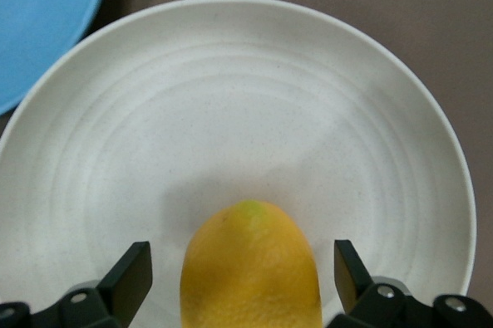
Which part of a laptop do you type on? The keyboard
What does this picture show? A yellow lemon sits on a white plate between the two black fingers of a gripper.
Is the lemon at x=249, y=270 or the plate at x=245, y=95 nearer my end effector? The lemon.
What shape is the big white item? Round
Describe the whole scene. A large white plate with faint circular ridges fills most of the view, and a yellow lemon rests on it near the bottom. Two black gripper fingers reach in from the lower corners on either side of the lemon. Part of a blue plate or similar dish shows in the top left corner, and the surface underneath is brownish grey.
